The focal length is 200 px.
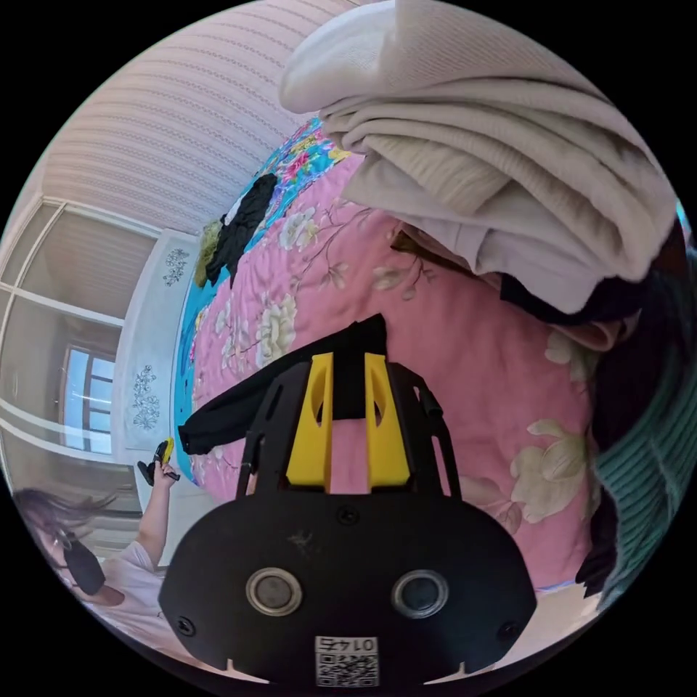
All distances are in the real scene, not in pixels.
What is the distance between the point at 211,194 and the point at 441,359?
2136mm

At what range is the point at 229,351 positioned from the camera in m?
0.58

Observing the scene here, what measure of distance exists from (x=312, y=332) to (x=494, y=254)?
282mm

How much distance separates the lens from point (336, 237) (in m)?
0.33

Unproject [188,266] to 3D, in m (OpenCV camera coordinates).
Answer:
(-1.463, -0.805, 1.422)

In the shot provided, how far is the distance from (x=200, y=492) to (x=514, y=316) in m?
2.02

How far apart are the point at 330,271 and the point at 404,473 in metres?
0.33

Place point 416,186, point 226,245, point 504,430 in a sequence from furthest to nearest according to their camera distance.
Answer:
point 226,245 > point 504,430 > point 416,186

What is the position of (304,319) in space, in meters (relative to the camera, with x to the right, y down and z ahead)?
(-0.079, -0.064, 0.358)

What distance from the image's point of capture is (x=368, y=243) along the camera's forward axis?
291 mm

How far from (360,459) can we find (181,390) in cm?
140.6

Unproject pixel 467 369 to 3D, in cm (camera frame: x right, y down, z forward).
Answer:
(11.9, 1.5, 18.4)

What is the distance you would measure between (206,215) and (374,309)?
7.062 feet

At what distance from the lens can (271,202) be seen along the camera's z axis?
659 mm

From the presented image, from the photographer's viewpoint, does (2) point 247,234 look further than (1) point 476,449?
Yes

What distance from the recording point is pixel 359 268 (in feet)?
0.97

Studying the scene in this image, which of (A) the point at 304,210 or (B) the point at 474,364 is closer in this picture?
(B) the point at 474,364

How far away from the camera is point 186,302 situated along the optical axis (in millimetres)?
1369

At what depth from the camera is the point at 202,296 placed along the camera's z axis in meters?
1.08

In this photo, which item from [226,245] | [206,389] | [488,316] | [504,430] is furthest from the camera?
[226,245]

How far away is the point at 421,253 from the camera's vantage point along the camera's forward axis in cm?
23.8

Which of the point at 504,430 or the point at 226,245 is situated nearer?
the point at 504,430

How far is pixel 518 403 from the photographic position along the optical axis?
5.79 inches
